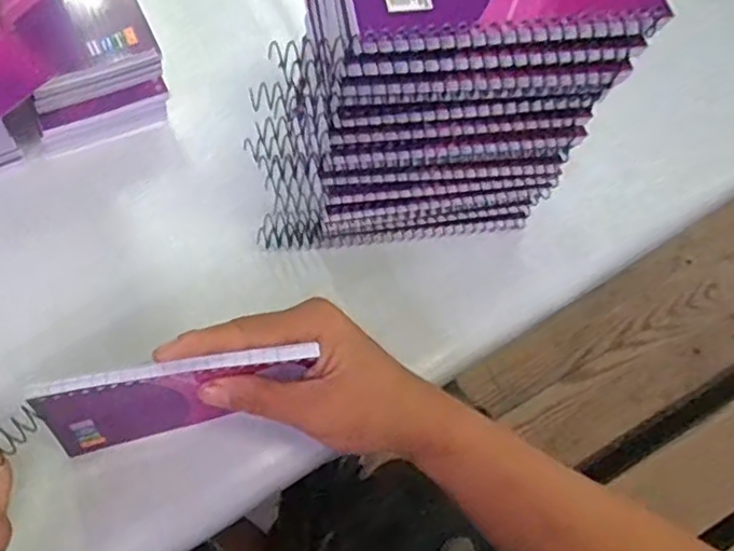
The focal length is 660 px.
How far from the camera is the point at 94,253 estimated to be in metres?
0.372

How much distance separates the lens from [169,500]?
33.7 centimetres

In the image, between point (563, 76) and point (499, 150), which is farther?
point (499, 150)

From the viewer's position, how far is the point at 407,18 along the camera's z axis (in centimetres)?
28.3

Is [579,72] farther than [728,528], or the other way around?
[728,528]

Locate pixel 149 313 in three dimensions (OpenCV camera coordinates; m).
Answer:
(-0.127, 0.022, 0.365)

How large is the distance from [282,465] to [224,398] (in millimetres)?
66

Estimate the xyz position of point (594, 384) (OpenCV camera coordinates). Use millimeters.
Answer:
(339, 172, 1120)

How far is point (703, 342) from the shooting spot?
116.3 cm

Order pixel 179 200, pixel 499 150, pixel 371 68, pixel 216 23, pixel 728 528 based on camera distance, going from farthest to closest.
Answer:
pixel 728 528 → pixel 216 23 → pixel 179 200 → pixel 499 150 → pixel 371 68

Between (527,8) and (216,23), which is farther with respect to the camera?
(216,23)

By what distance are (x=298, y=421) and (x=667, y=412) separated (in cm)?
95.8

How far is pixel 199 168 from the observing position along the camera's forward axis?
1.320ft

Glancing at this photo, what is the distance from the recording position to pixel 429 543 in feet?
1.553

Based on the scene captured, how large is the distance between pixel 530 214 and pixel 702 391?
83.8 centimetres

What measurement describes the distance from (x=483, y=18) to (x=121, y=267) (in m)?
0.231

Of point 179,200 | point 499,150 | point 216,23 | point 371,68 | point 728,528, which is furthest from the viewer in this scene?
point 728,528

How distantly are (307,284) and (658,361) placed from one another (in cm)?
89.8

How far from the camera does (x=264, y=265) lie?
0.388 meters

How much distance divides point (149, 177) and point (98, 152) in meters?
0.038

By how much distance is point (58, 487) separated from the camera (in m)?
0.317

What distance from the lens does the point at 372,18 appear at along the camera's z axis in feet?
0.916

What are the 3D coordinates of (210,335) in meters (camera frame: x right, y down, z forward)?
(-0.071, 0.027, 0.285)
